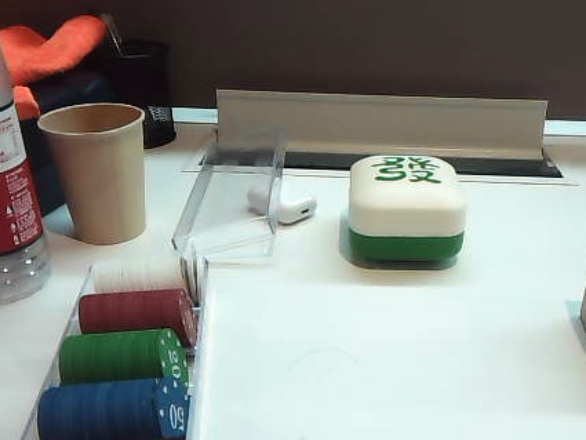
Q1. how far is it point x=437, y=120 to point x=170, y=79
[meters]
A1. 0.316 m

Q2. Point x=73, y=397 from point x=175, y=126, distance (meters)?
A2. 0.525 m

Q3. At what distance from the camera does point x=437, y=120 appear (meters)?
A3. 0.695 m

